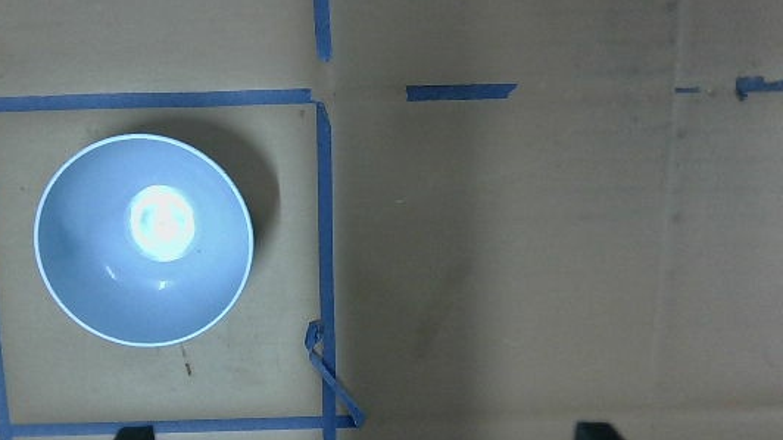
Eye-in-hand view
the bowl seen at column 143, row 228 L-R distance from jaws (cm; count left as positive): 13.3
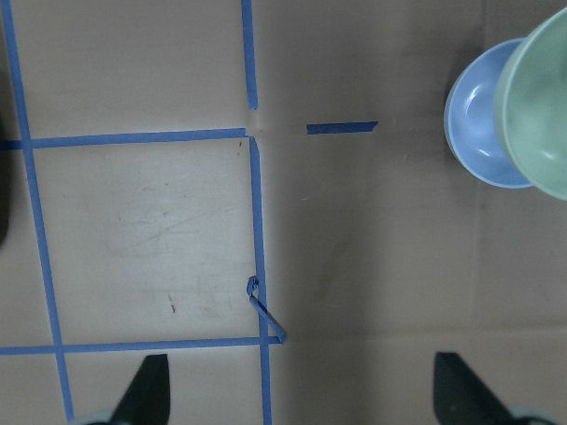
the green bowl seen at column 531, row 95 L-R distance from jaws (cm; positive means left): -21.3
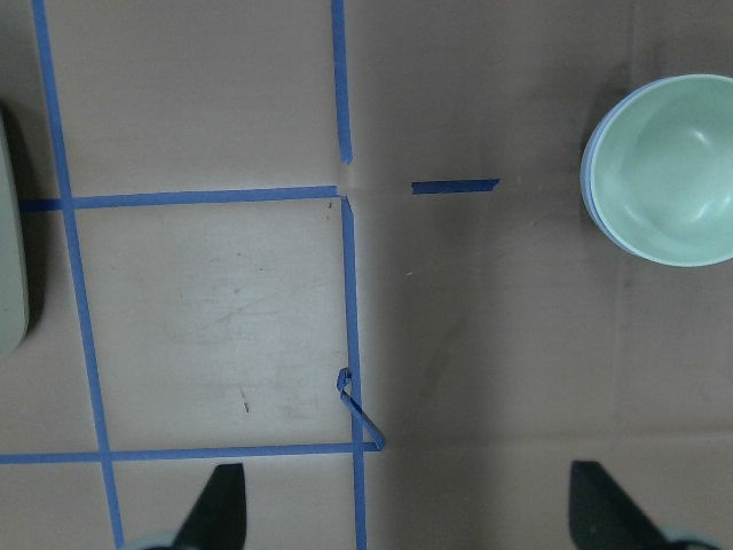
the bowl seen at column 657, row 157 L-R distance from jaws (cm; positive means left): -22.6
